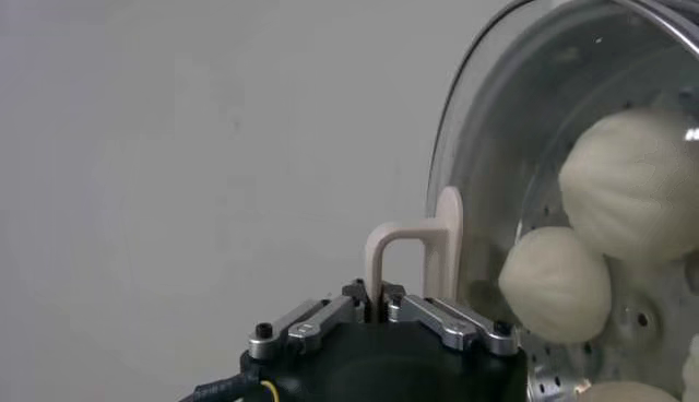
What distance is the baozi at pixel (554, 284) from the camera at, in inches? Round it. 9 inches
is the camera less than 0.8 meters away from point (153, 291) yes
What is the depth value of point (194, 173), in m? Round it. 0.48 meters
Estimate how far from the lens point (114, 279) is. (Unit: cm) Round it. 50 centimeters
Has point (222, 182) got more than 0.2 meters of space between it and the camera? yes
